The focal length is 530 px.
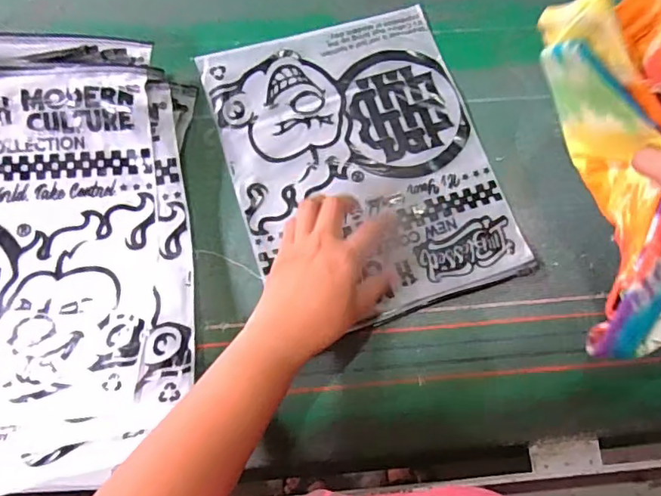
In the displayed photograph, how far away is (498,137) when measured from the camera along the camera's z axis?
1.755 feet

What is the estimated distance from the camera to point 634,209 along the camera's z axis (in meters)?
0.371

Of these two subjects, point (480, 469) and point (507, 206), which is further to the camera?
point (507, 206)

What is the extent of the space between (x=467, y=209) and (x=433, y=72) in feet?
0.518

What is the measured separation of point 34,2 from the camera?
2.049 feet

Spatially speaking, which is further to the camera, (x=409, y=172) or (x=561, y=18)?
(x=409, y=172)

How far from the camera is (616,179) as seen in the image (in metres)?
0.388

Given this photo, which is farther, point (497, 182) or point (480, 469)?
point (497, 182)

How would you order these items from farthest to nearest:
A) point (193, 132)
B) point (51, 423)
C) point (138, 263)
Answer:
1. point (193, 132)
2. point (138, 263)
3. point (51, 423)

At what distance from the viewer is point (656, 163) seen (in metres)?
0.334

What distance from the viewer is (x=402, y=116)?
545mm

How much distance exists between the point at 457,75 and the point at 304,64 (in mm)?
162

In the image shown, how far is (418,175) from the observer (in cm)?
52.3

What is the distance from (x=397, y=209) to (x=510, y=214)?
0.363 ft

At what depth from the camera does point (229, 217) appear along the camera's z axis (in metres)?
0.519

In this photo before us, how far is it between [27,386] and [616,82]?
48.8 centimetres

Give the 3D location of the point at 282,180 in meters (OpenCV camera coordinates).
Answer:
(-0.046, -0.066, 0.528)

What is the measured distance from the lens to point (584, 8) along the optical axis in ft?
1.099

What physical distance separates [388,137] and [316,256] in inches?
7.20

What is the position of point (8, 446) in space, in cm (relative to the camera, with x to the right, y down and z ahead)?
(-24.4, 15.1, 41.5)

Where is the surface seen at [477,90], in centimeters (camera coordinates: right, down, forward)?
(15.6, -16.5, 55.2)

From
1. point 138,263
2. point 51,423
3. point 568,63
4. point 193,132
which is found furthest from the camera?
point 193,132

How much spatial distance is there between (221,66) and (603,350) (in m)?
0.448
